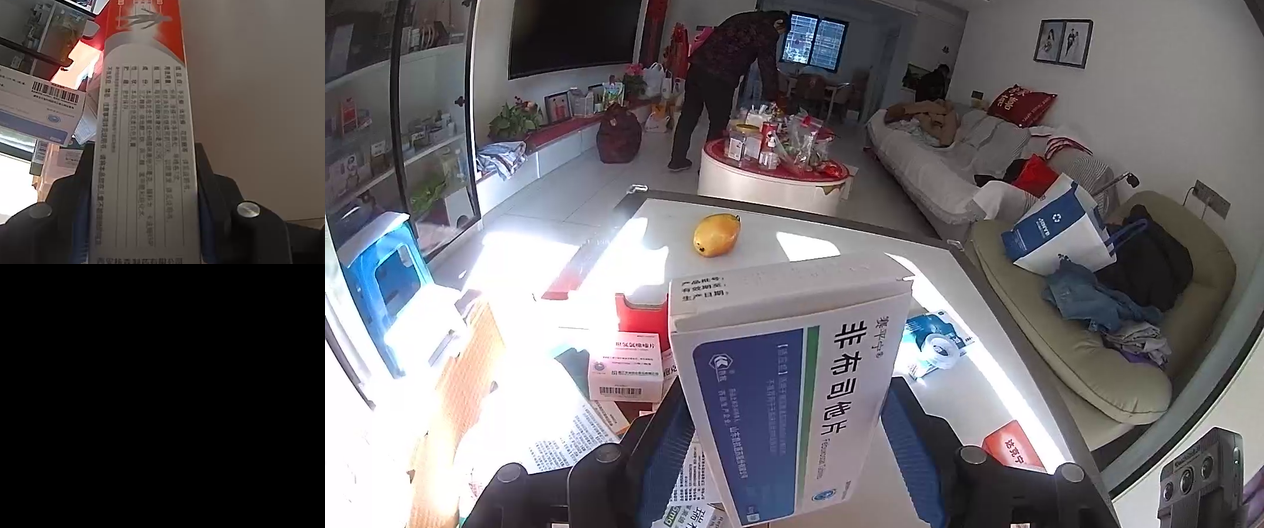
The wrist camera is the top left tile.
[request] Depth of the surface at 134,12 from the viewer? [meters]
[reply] 0.138 m.
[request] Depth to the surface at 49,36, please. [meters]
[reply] 1.809 m.
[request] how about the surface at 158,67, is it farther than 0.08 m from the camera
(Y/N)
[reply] Y.
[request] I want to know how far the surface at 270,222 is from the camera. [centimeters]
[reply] 8.0 cm.
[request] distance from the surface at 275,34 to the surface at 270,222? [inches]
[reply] 8.4 in.
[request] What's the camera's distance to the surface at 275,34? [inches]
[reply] 9.8 in.
